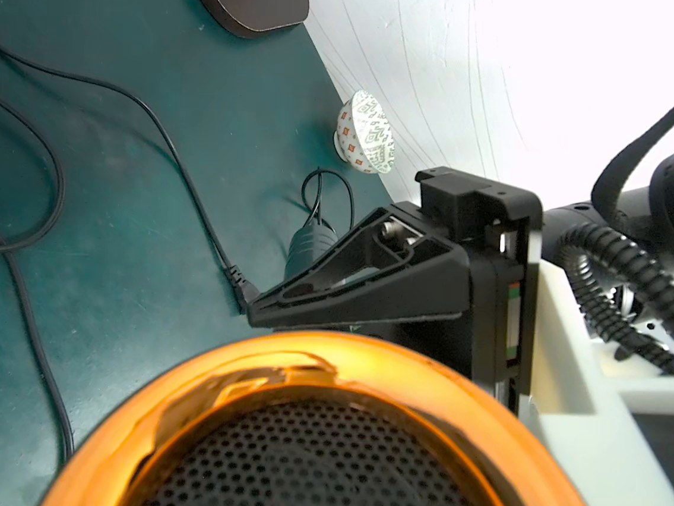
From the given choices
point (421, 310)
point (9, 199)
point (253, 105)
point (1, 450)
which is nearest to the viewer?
point (421, 310)

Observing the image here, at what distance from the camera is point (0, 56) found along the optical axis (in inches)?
9.92

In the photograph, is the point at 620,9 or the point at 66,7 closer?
the point at 66,7

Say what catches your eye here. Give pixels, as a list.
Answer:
- orange ring [95, 458]

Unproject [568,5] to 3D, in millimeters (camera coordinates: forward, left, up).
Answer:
(538, -297, 300)

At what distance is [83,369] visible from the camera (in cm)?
26.1

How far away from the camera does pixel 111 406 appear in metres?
0.272

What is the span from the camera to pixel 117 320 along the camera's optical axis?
286 mm

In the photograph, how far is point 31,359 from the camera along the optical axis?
238 mm

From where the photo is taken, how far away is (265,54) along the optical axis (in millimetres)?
496

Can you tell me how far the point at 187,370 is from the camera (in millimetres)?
75

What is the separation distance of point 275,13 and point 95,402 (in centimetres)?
45.5

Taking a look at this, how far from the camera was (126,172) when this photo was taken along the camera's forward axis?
0.313 meters

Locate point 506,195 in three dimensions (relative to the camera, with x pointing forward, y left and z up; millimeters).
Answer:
(151, -61, 20)

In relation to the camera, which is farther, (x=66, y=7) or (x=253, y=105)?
(x=253, y=105)

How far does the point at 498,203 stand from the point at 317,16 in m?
0.606

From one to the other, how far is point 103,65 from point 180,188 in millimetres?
110

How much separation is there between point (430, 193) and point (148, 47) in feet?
1.038
